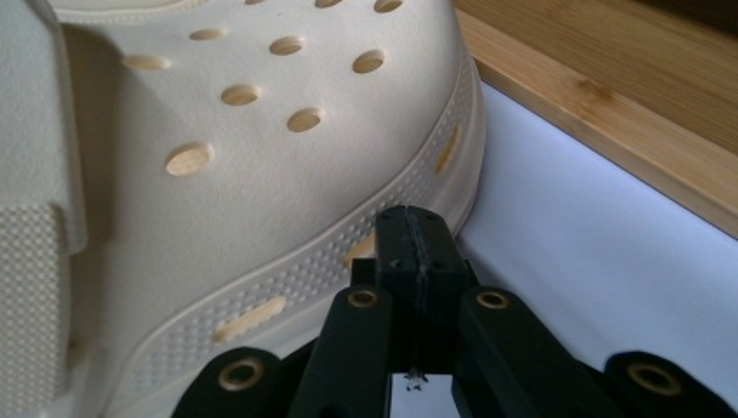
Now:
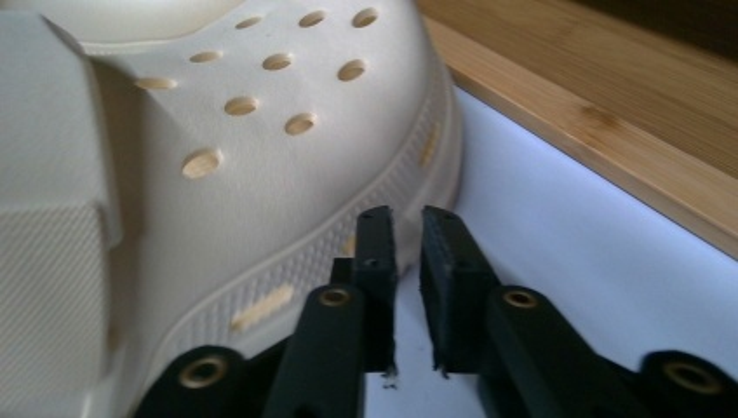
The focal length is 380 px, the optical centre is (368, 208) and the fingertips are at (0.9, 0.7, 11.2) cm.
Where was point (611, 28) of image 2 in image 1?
[609, 2]
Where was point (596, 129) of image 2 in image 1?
[590, 103]
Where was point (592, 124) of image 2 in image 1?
[587, 98]
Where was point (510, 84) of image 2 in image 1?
[506, 58]
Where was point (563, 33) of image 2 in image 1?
[559, 7]
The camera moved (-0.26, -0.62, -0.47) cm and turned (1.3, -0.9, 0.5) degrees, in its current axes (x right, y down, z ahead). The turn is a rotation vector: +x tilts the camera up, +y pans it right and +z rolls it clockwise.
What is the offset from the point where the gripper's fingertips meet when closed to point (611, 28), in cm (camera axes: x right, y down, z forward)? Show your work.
Match in image 1: (609, 2)
Lens distortion: small
With the camera's turn undone = (609, 2) rotated by (-1.3, 0.9, -0.5) degrees = (613, 9)
Disparity in y = 9 - 28 = -19 px
Pixels from centre = 9 - 208 = -199 px
Depth = (focal length × move down - pixels from centre × move ahead) / disparity = (380 × (-0.62) - (-199) × (-0.47)) / (-19) = (-235.6 - 93.53) / (-19) = -329.13 / (-19) = 17.3 cm
Right of the camera ≈ 11.2 cm
Down from the camera ≈ -8.3 cm
Offset = (right, down, depth) - fingertips = (11.2, -8.3, 17.3) - (0.9, 0.7, 11.2) = (10.3, -9.0, 6.1) cm
Would closing now pinch that exact spot? no
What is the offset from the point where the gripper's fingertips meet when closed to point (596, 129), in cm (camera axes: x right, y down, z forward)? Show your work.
Match in image 1: (590, 103)
Lens distortion: small
With the camera's turn undone = (590, 103) rotated by (-1.3, 0.9, -0.5) degrees = (596, 109)
Disparity in y = 109 - 129 = -20 px
Pixels from centre = 109 - 208 = -99 px
Depth = (focal length × move down - pixels from centre × move ahead) / disparity = (380 × (-0.62) - (-99) × (-0.47)) / (-20) = (-235.6 - 46.53) / (-20) = -282.13 / (-20) = 14.1 cm
Right of the camera = (x - centre x) × depth / focal length = (596 - 368) × 14.1 / 380 = 8.5 cm
Down from the camera = (y - centre y) × depth / focal length = (129 - 208) × 14.1 / 380 = -2.9 cm
Offset = (right, down, depth) - fingertips = (8.5, -2.9, 14.1) - (0.9, 0.7, 11.2) = (7.6, -3.6, 2.9) cm
Would closing now pinch that exact spot? no
